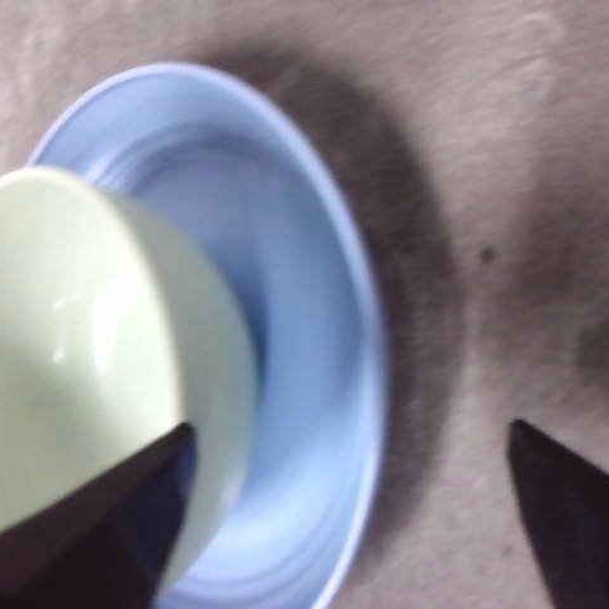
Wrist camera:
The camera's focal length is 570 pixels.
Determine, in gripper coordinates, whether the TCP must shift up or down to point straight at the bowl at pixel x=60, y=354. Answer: down
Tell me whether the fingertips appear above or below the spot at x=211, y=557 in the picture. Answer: above
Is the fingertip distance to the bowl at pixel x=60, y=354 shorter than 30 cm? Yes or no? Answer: yes
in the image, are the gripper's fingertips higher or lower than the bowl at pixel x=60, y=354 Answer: lower
